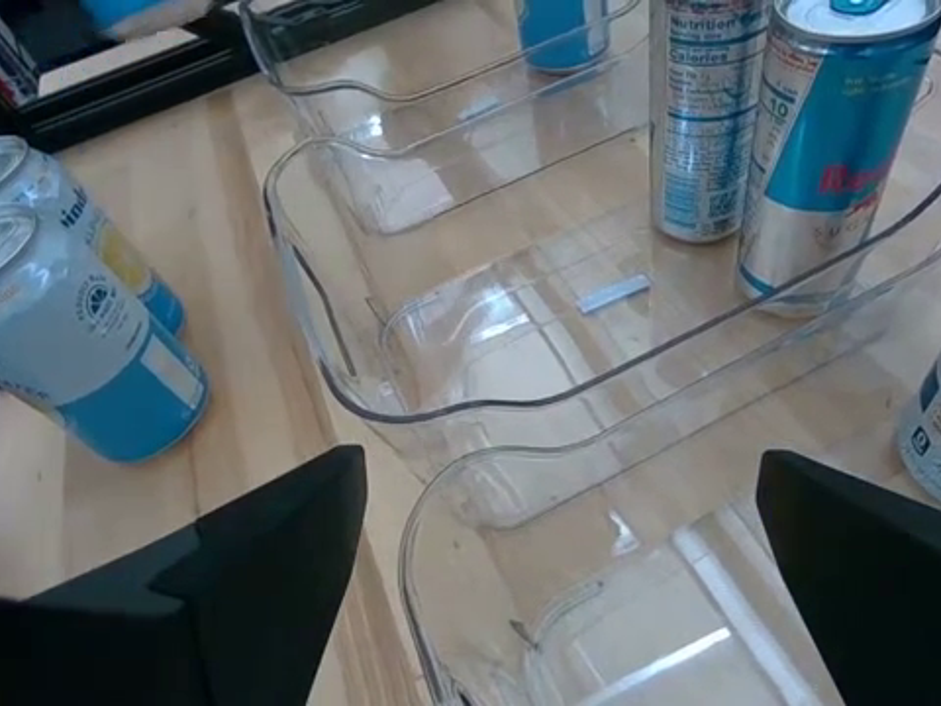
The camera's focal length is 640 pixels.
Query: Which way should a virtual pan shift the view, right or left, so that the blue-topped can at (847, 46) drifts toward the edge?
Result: left
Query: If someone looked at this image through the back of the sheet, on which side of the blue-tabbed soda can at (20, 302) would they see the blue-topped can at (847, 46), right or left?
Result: left
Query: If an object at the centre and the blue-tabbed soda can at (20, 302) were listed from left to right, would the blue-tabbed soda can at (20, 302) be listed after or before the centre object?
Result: before
